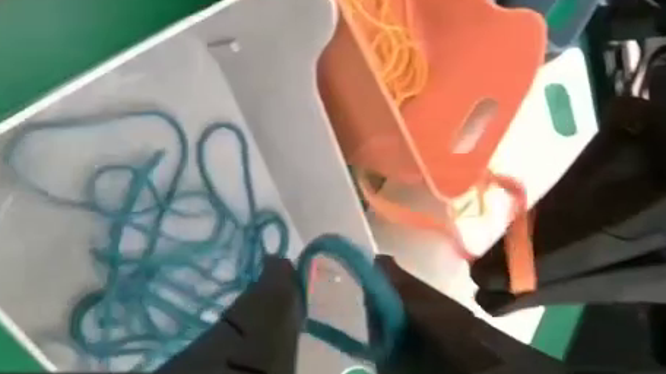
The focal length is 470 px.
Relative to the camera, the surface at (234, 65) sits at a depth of 21.5cm.
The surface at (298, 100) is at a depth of 20.6cm.
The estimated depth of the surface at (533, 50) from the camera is 29.2cm.
